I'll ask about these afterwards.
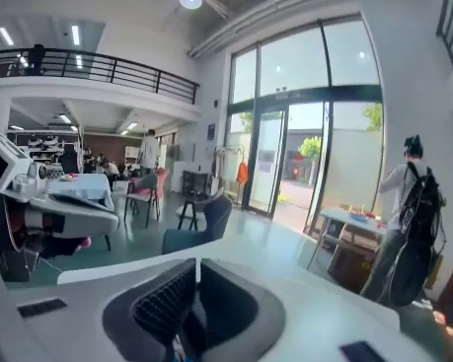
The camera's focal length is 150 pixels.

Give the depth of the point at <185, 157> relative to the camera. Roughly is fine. 461 cm or so.
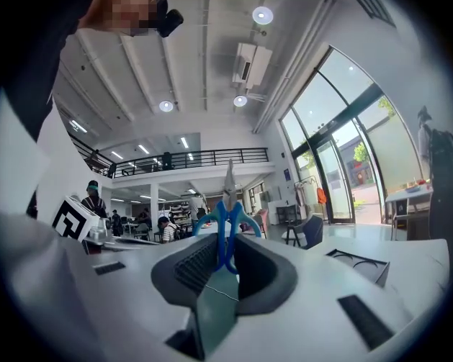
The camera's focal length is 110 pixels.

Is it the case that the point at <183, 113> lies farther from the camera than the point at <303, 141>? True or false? True
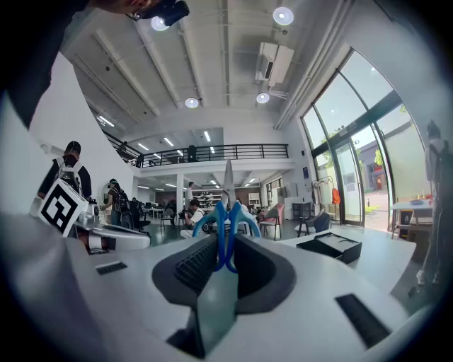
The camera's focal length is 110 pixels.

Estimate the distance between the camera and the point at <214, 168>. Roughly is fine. Around 422 cm.
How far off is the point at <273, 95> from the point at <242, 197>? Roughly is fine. Estimated: 613 cm.
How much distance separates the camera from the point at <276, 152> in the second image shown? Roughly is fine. Roughly 439 cm from the viewpoint.
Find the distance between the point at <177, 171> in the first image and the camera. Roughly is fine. Close to 446 cm.
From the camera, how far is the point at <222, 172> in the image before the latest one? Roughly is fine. 406 cm.
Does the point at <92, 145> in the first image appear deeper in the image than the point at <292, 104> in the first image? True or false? True
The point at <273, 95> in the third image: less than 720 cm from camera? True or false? True
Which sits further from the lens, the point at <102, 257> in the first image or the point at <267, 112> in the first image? The point at <267, 112> in the first image is further away.
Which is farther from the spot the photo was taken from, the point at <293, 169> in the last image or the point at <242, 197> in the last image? It would be the point at <242, 197> in the last image.
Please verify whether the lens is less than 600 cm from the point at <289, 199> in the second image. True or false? True
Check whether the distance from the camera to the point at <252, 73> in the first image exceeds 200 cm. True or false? True
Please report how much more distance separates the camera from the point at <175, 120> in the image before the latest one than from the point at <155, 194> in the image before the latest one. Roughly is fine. The point at <175, 120> in the image before the latest one sits 119 cm further back.
